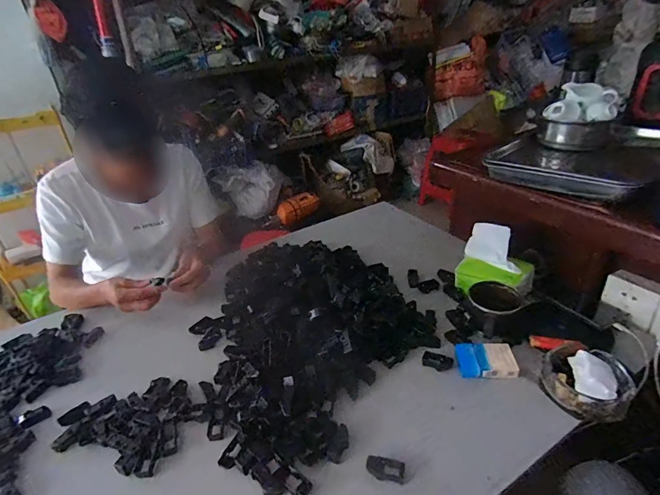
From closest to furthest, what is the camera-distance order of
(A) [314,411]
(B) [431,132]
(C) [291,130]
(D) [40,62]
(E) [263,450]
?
(E) [263,450], (A) [314,411], (D) [40,62], (C) [291,130], (B) [431,132]

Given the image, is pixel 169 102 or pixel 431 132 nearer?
pixel 169 102

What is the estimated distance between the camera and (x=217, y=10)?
5.703 ft

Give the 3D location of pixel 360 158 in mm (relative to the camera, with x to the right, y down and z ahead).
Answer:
(178, -521, 2190)

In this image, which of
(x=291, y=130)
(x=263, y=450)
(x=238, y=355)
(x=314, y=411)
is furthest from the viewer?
(x=291, y=130)

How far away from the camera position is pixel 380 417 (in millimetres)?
576

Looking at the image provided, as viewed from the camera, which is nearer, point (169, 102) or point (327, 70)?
point (169, 102)

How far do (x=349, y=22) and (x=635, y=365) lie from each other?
1952 mm

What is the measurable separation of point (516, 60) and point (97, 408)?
2.77m

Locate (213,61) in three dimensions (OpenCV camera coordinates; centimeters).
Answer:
(-53.4, -85.7, 172.9)

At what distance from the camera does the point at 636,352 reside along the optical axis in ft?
2.05

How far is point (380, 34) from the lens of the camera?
205.1 centimetres

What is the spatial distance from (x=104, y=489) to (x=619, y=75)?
9.295 feet

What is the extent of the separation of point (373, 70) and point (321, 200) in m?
0.79

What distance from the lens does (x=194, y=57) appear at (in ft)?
5.51

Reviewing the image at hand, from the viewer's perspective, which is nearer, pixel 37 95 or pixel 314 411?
pixel 314 411

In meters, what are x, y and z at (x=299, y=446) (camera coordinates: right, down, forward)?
(-0.043, 0.278, 0.525)

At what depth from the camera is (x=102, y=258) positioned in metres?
0.97

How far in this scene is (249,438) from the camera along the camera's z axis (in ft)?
1.75

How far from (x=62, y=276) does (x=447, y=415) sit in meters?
0.85

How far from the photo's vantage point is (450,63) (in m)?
2.34

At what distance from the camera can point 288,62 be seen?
193.5cm

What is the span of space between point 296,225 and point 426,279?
3.947ft
